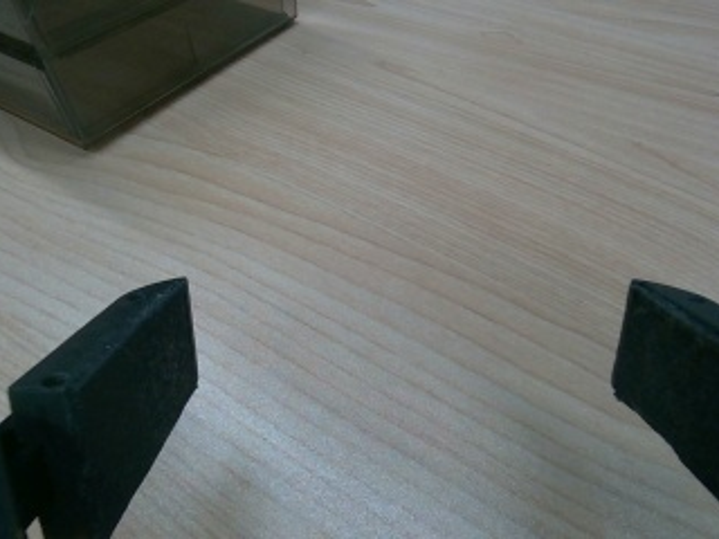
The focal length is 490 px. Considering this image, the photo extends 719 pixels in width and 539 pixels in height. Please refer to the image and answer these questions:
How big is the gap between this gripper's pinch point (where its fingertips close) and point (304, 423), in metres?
0.038

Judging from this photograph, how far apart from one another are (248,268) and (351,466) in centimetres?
6.7

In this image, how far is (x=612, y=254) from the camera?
15.3cm

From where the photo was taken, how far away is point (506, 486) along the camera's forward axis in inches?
4.28

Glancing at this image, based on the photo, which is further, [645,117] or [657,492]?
[645,117]

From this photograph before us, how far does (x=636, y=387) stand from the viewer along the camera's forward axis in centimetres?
8.7

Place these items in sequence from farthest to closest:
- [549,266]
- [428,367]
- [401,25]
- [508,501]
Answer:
1. [401,25]
2. [549,266]
3. [428,367]
4. [508,501]

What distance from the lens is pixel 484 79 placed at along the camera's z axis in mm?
220

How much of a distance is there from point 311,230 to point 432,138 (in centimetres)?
6.7

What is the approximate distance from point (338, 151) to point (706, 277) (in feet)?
0.423

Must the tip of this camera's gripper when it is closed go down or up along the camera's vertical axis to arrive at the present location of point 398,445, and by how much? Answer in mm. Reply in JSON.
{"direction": "down", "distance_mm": 35}

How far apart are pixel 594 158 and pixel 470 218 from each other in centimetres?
6.1

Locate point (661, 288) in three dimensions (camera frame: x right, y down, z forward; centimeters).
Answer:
(5.3, 0.3, 8.4)

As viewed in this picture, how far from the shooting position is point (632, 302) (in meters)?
0.088

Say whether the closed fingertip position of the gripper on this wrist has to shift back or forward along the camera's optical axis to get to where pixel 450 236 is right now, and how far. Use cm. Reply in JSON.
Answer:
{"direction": "forward", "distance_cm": 4.5}

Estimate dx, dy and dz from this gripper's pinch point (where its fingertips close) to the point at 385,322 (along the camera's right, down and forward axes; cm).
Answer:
(-0.2, 0.8, 2.4)

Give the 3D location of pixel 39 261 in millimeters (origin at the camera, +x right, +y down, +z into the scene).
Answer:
(-99, -2, 151)

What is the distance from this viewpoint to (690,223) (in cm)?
16.1

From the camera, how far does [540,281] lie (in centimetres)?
14.6

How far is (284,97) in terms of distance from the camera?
20.9 centimetres

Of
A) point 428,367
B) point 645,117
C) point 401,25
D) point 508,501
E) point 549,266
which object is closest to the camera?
point 508,501

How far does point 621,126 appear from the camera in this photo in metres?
0.197

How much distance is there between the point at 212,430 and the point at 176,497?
0.63 inches

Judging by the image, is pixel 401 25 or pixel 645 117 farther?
pixel 401 25

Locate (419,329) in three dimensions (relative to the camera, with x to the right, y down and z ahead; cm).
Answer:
(1.6, 1.6, 13.5)

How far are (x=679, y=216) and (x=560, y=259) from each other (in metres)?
0.049

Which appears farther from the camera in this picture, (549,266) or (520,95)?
(520,95)
